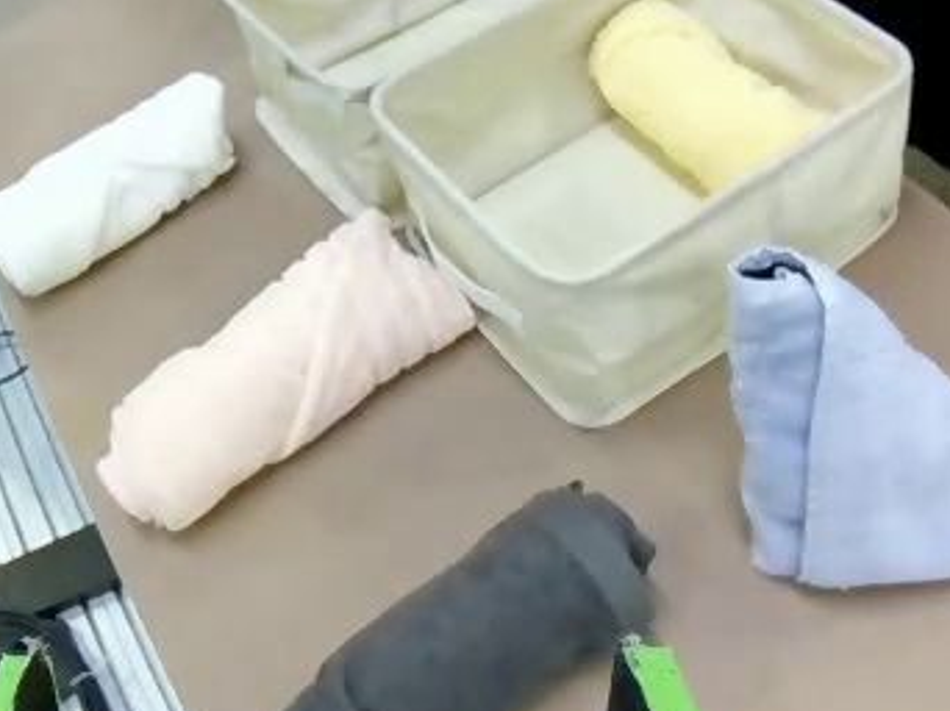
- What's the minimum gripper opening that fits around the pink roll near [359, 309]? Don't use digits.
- Nine centimetres.
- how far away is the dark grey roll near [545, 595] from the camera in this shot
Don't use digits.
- Forty-six centimetres.
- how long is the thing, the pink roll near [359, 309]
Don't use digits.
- Twenty-four centimetres.
